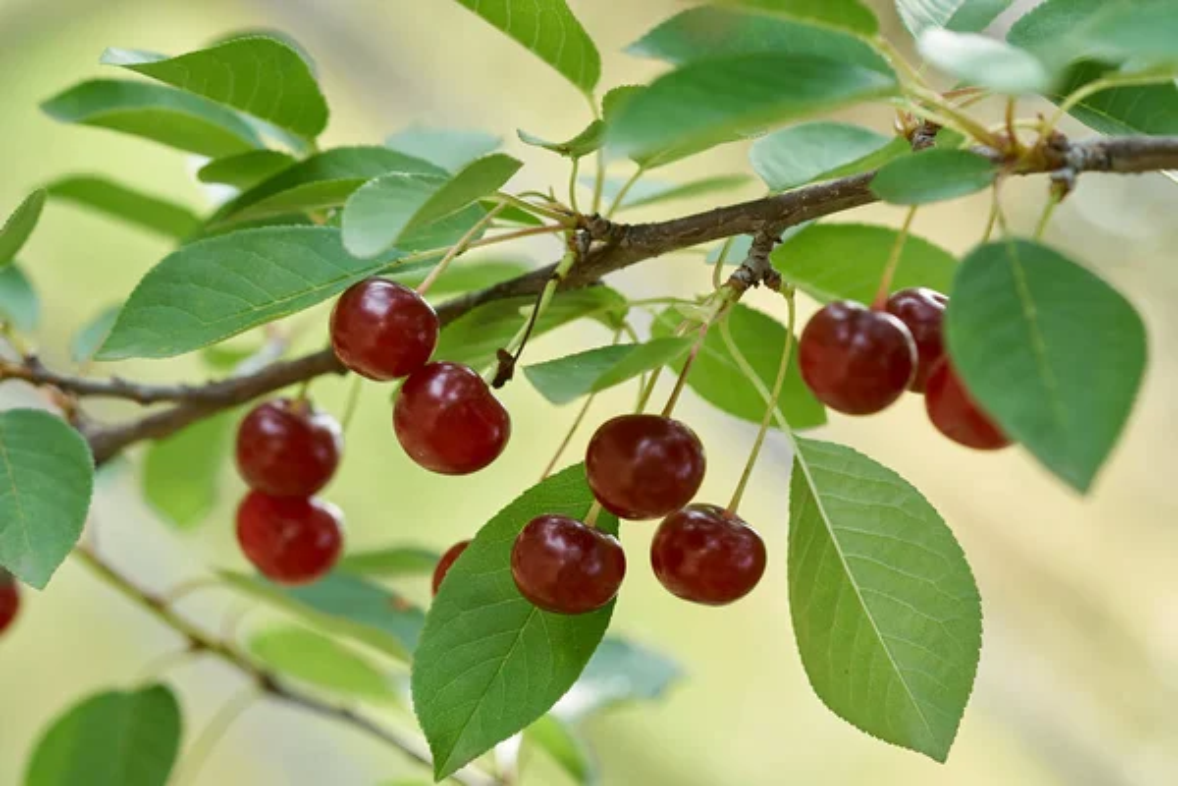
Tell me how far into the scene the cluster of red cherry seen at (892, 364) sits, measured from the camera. Approximately 29.4 cm.
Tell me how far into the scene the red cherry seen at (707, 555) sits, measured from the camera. Approximately 32.7 cm.
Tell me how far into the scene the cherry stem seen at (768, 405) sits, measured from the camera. Approximately 34.9 cm.
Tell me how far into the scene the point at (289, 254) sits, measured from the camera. Approximately 33.5 cm.
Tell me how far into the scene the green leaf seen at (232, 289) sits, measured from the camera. Approximately 33.0 cm.
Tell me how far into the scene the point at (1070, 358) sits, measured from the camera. Approximately 25.8 cm.
